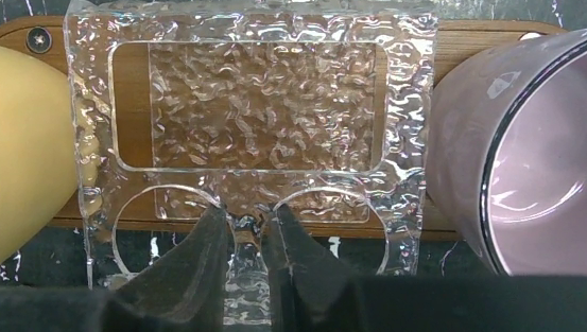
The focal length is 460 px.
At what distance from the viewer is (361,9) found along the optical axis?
12.4 cm

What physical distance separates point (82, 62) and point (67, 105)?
0.05 metres

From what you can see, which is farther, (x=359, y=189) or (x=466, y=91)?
(x=466, y=91)

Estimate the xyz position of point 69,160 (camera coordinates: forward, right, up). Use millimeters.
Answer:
(160, -81, 2)

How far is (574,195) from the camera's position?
0.21 meters

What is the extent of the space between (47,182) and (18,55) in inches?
2.16

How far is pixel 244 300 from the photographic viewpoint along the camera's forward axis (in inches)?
5.59

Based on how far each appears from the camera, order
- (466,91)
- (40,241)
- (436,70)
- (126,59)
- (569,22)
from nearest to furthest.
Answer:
1. (126,59)
2. (466,91)
3. (436,70)
4. (569,22)
5. (40,241)

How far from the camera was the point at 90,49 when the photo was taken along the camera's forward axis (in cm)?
12.0

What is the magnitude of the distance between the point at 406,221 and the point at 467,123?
3.6 cm

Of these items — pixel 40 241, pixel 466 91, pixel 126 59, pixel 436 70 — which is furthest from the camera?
pixel 40 241

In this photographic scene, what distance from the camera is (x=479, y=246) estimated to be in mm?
140

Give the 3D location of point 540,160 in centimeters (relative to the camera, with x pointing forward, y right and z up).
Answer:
(21.4, 11.0, 0.3)

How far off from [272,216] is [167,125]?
40 mm

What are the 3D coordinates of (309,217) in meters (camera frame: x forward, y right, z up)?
(0.137, 0.004, -0.015)

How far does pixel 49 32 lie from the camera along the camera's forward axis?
0.646 feet

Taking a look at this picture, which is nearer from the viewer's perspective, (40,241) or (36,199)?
(36,199)

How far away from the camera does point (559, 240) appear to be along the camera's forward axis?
0.646ft

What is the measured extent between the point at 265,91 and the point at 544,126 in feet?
0.47

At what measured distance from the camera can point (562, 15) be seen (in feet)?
0.75

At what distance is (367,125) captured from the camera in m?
0.13

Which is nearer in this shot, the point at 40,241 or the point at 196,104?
the point at 196,104
